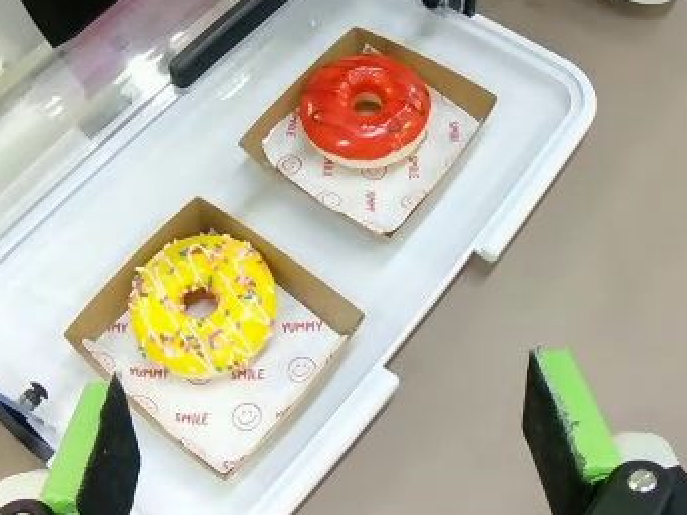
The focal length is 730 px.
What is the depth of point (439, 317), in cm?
45.8
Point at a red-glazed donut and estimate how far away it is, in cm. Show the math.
Pixel: (363, 107)
Edges: (301, 111), (429, 111)
Span in the image = 429 - 301 = 128 px
Actual span ≈ 9.0 cm
Depth = focal length * actual span / span in the image = 730 * 9.0 / 128 = 51.3 cm
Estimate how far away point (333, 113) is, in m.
0.502
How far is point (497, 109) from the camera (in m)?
0.540
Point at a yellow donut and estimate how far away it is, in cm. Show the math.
Pixel: (221, 267)
Edges: (134, 332), (272, 278)
Span in the image = sqrt((272 - 134)^2 + (332 - 278)^2) = 148 px
Actual span ≈ 9.2 cm
Depth = focal length * actual span / span in the image = 730 * 9.2 / 148 = 45.4 cm
